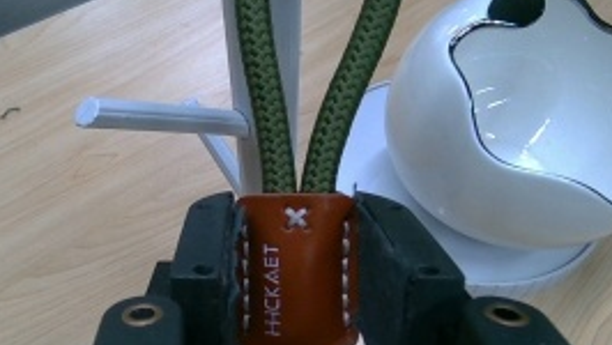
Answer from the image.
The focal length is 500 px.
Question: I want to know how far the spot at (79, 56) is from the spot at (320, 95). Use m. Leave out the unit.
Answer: 0.197

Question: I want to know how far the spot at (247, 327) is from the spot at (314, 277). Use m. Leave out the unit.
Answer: 0.017

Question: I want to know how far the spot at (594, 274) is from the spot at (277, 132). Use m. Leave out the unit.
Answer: 0.250

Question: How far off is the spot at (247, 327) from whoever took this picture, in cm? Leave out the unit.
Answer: 9.9

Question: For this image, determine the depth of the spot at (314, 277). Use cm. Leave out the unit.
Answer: 9.8

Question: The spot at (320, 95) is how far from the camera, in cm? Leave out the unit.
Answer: 37.5

